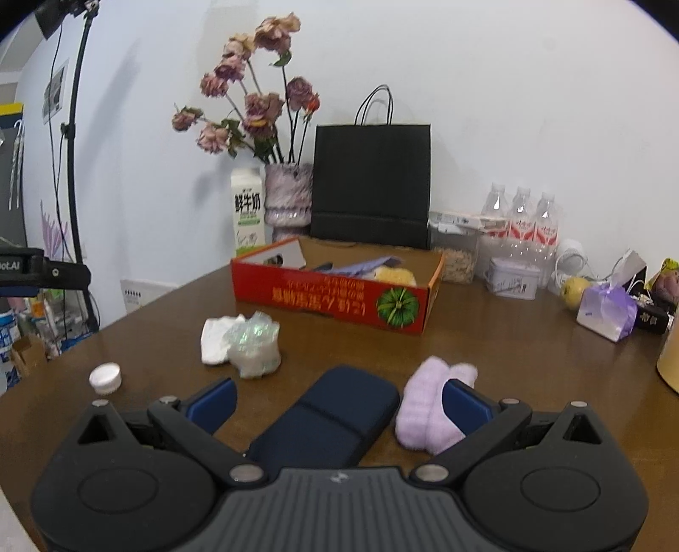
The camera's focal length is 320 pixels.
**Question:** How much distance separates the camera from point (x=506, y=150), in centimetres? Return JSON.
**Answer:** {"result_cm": 58.7}

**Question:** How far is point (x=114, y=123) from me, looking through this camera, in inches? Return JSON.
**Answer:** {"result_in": 34.7}

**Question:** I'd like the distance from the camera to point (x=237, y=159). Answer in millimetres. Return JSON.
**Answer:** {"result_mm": 803}

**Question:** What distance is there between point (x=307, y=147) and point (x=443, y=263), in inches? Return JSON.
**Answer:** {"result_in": 18.5}

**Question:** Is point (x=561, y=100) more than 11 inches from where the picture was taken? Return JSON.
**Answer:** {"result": true}

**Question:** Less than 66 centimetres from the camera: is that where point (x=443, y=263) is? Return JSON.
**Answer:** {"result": true}

